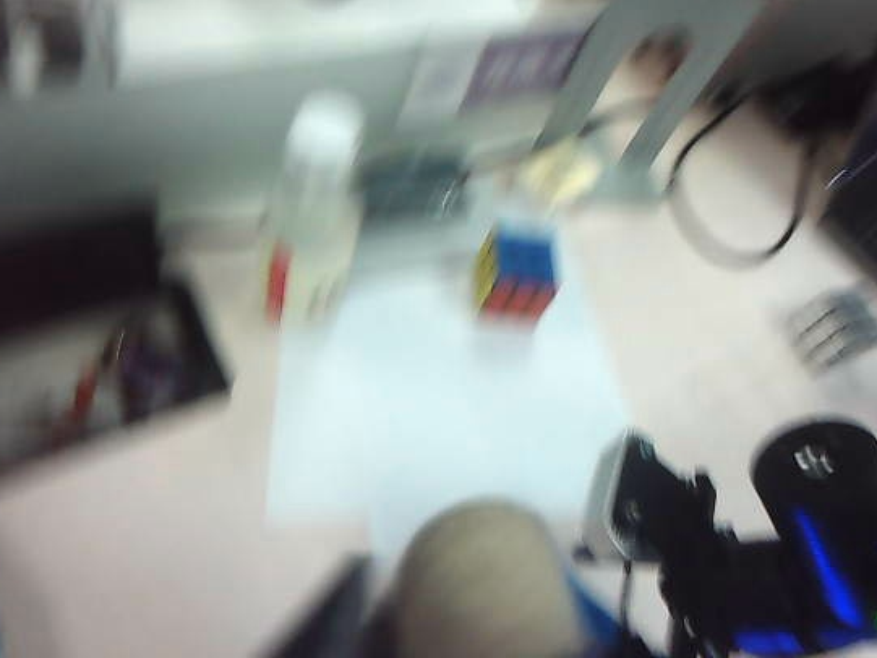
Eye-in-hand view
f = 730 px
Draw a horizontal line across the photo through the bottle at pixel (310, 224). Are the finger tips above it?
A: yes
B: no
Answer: B
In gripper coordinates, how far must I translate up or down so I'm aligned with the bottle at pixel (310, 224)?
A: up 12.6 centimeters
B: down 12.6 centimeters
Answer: B
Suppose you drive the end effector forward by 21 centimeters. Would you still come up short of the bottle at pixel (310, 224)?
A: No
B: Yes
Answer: B
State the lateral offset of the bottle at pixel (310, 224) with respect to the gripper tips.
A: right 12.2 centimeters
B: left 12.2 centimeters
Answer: B
